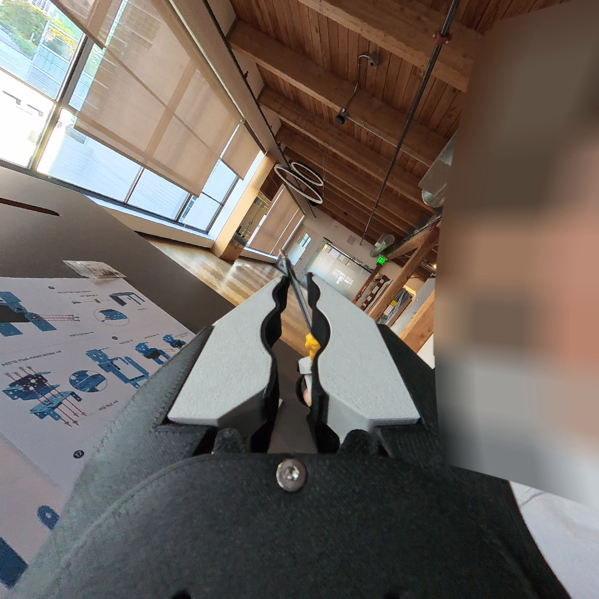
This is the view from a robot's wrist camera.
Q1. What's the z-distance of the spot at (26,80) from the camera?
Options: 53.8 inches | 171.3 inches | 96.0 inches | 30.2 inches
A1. 96.0 inches

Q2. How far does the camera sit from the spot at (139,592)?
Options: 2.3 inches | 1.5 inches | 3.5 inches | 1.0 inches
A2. 1.5 inches

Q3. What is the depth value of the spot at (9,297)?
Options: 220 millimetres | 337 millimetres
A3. 220 millimetres

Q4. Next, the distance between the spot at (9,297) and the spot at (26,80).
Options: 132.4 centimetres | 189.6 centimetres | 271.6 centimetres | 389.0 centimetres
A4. 389.0 centimetres

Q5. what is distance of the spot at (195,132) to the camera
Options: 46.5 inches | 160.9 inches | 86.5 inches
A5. 160.9 inches

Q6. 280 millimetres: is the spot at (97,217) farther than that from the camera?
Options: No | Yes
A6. Yes

